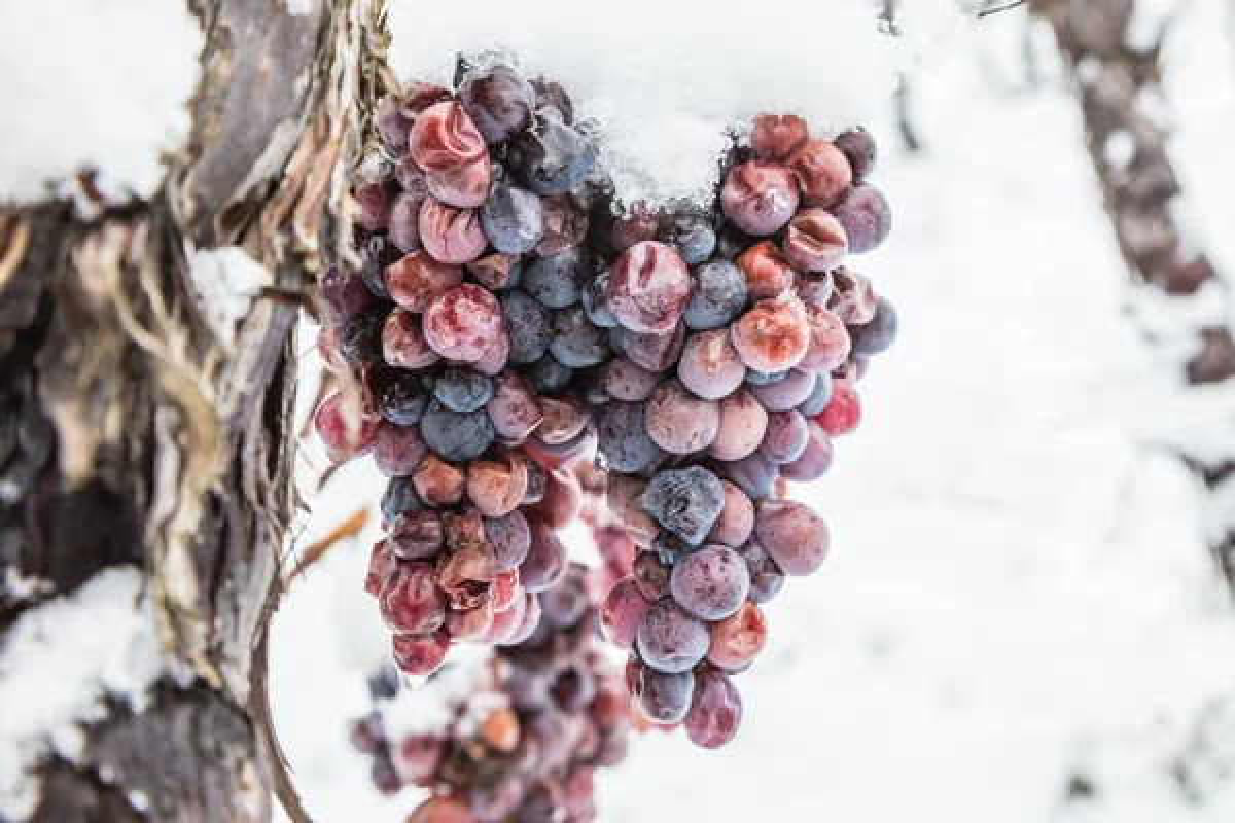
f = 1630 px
In this picture, how far from the camera is point (565, 402)?
1) 305 millimetres 2) 535 millimetres 3) 937 millimetres
1
In this picture, how far from the camera is the purple grape near (550, 157)?
1) 96 millimetres 2) 162 millimetres 3) 468 millimetres 4) 276 millimetres
4
In this picture, how far from the camera is the grape cluster near (602, 373)?
1) 305 millimetres 2) 173 millimetres
1
In this picture, how far from the camera is the frozen grape near (649, 289)?
1) 494 millimetres 2) 277 millimetres
2
In this picture, how far from the camera is point (23, 219)?
1) 227 millimetres 2) 105 millimetres
1
In this picture, how far from the camera is point (721, 653)?
1) 554 millimetres 2) 307 millimetres
2
The frozen grape near (649, 289) to point (180, 260), how far?
1) 158 millimetres 2) 307 millimetres 3) 82 millimetres 4) 594 millimetres
3
